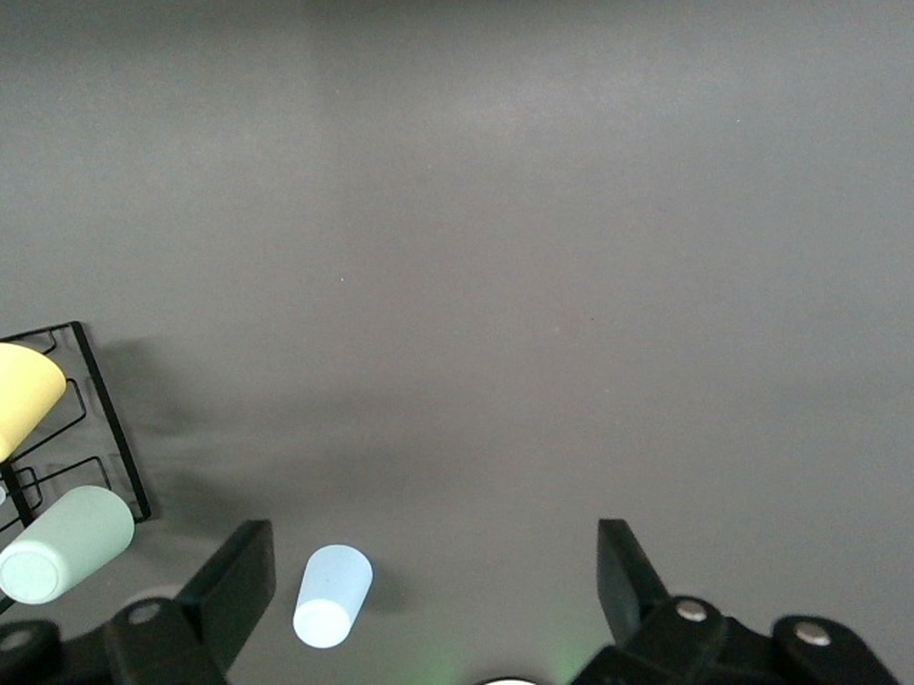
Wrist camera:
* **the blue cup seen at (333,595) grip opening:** 69 mm
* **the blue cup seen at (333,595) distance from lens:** 554 mm
